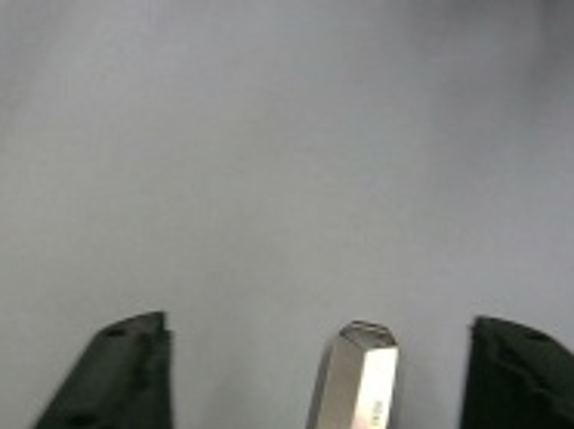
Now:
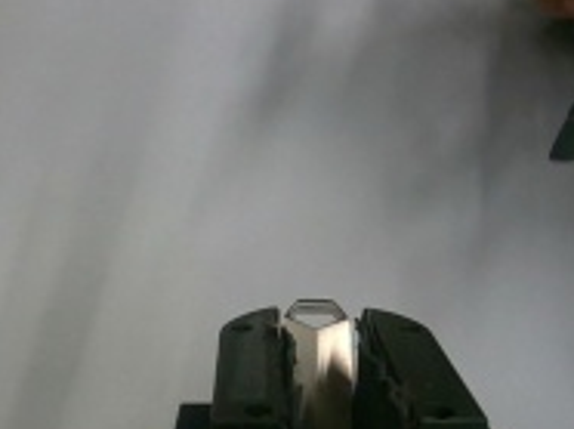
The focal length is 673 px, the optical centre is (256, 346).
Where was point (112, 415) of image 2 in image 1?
[12, 258]
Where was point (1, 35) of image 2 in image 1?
out of view
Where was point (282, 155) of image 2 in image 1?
out of view
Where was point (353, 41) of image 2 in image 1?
out of view
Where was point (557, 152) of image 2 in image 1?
moved
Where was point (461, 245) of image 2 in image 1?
[510, 69]
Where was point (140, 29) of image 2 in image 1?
out of view
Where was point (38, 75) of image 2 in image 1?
out of view
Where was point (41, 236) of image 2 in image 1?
out of view
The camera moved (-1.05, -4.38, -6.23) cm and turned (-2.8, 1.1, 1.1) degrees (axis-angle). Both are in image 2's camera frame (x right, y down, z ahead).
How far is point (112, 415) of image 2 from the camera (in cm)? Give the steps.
Same point in image 1: (12, 258)
Lens distortion: small
With the camera's turn undone = (12, 258) rotated by (2.8, -1.1, -1.1) degrees = (-7, 228)
Disparity in y = 228 - 415 = -187 px
Pixels from centre = 228 - 346 = -118 px
Depth = (focal length * move down - pixels from centre * move ahead) / disparity = (673 * (-4.38) - (-118) * (-6.23)) / (-187) = (-2947.74 - 735.14) / (-187) = -3682.88 / (-187) = 19.7 cm
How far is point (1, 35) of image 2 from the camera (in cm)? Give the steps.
Same point in image 1: out of view, so can't triangulate
Depth: about 26.3 cm
